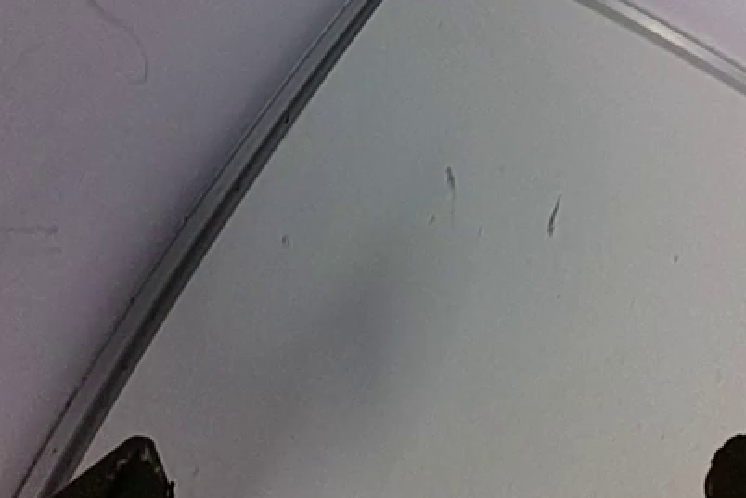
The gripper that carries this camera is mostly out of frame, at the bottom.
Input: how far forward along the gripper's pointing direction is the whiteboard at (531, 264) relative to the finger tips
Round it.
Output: ~22 centimetres
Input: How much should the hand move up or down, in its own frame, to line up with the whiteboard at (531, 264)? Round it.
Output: 11 centimetres down
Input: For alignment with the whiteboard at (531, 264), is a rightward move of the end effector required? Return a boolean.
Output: true
